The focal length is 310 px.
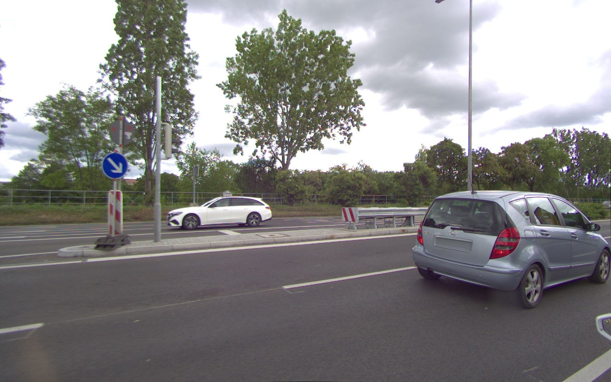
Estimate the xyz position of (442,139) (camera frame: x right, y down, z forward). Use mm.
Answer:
(22548, -8677, 52291)

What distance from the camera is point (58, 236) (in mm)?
10150

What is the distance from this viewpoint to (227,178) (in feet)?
125

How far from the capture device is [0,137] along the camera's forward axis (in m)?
24.4

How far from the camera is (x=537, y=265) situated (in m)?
4.36

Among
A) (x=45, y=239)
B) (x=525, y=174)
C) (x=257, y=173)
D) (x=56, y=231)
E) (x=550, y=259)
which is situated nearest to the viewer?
(x=550, y=259)

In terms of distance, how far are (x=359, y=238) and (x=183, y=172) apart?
103 ft

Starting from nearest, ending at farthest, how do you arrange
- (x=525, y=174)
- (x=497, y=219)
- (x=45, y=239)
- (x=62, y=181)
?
(x=497, y=219), (x=45, y=239), (x=62, y=181), (x=525, y=174)

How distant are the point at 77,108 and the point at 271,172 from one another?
1927 centimetres

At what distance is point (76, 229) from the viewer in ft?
44.4

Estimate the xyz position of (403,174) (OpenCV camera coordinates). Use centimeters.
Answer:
(1232, -226, 4032)

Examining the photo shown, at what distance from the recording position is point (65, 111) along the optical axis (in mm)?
24866

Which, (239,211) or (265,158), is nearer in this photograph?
(239,211)

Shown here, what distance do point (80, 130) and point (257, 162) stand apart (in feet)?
59.1

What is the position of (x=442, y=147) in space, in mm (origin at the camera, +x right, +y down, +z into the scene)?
(21962, -7122, 51049)

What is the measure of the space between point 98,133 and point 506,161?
6224 centimetres

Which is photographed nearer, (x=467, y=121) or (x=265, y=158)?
(x=467, y=121)

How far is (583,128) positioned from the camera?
234 ft

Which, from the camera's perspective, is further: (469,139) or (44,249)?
(469,139)

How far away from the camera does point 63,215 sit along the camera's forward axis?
791 inches

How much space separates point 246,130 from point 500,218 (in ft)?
104

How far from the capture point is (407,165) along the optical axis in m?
38.0

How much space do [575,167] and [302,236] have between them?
293 ft
